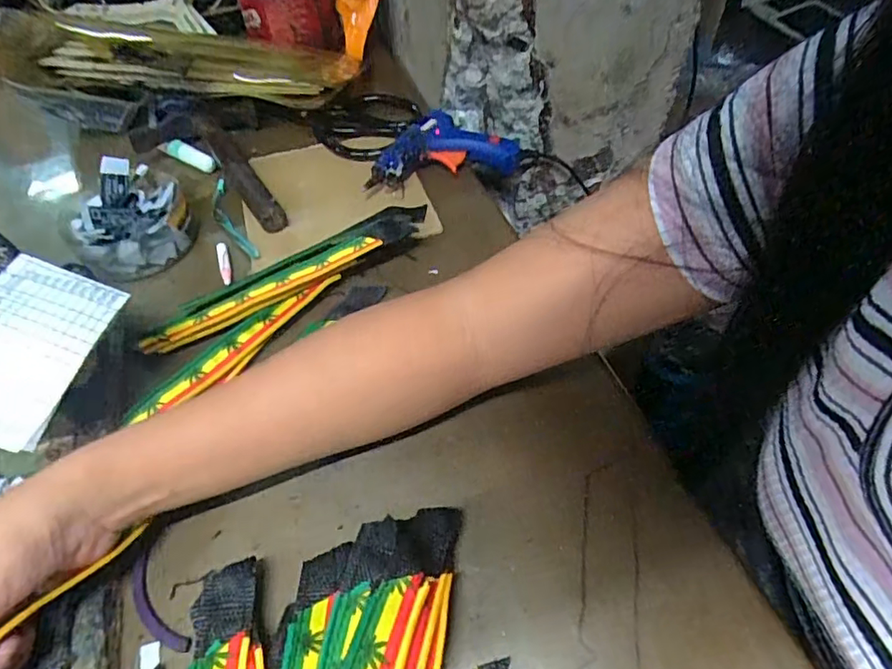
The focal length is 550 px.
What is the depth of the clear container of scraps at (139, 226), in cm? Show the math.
Edge pixels: (87, 200), (187, 252)
Physical span ≈ 9.5 cm
Span in the image = √((187 - 87)² + (252 - 200)²) = 113 px
Depth = focal length × physical span / span in the image = 550 × 9.5 / 113 = 46.2 cm
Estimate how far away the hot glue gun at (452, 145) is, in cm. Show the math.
Edge pixels: (372, 166), (522, 150)
Physical span ≈ 13.9 cm
Span in the image = √((522 - 372)² + (166 - 150)²) = 151 px
Depth = focal length × physical span / span in the image = 550 × 13.9 / 151 = 50.6 cm
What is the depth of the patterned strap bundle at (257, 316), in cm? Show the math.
Edge pixels: (127, 414), (424, 218)
Physical span ≈ 27.3 cm
Span in the image = √((424 - 127)² + (414 - 218)²) = 356 px
Depth = focal length × physical span / span in the image = 550 × 27.3 / 356 = 42.2 cm
